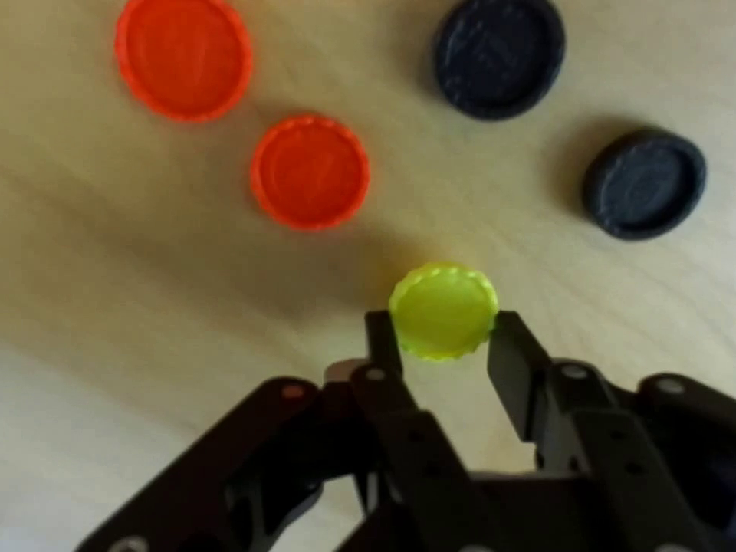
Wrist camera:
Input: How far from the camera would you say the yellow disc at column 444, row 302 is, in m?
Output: 0.158 m
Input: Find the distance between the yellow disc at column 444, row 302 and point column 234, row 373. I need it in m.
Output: 0.079 m
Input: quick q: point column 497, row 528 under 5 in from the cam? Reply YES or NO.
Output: YES
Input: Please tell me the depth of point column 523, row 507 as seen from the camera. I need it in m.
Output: 0.090 m
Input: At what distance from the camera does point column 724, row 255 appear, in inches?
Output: 7.0 in
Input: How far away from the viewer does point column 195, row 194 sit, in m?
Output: 0.157 m
